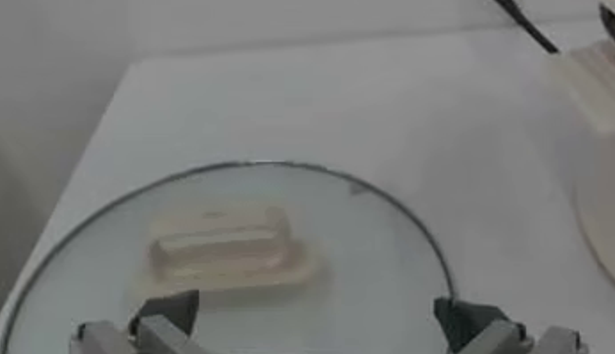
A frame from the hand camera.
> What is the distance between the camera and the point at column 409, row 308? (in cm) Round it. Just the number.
36
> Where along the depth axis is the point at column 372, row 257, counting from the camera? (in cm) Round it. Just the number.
39
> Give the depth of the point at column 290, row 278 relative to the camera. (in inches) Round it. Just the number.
13
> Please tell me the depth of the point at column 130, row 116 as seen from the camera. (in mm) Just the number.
561
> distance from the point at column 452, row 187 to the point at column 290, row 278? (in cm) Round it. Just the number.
17
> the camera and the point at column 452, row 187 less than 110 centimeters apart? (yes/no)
yes
